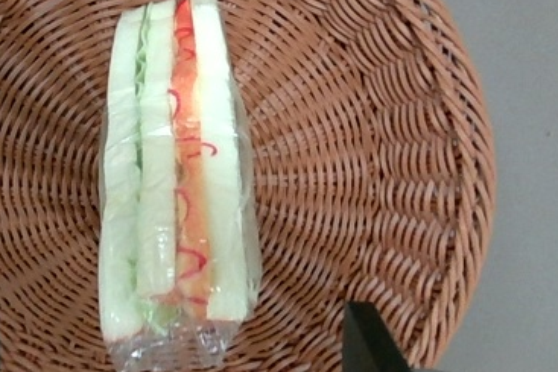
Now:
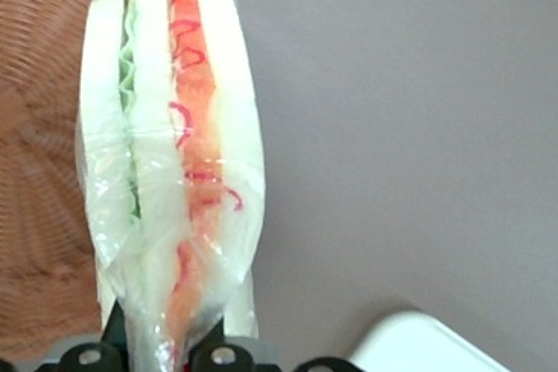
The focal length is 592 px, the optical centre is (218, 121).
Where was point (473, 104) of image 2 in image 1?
out of view
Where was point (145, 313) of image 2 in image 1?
moved
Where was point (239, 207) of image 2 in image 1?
moved
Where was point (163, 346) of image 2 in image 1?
moved
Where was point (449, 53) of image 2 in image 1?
out of view
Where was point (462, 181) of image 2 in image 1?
out of view
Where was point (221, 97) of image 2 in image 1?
moved
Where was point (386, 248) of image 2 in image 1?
out of view
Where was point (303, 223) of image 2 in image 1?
[508, 335]
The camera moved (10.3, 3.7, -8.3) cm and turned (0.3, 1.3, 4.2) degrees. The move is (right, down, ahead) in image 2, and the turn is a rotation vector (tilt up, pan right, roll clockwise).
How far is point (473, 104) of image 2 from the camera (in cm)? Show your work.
Match in image 1: out of view, so can't triangulate
Depth by eye ≈ 40.6 cm
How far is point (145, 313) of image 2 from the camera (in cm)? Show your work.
Match in image 1: it moved, so can't triangulate
Depth by eye ≈ 13.3 cm
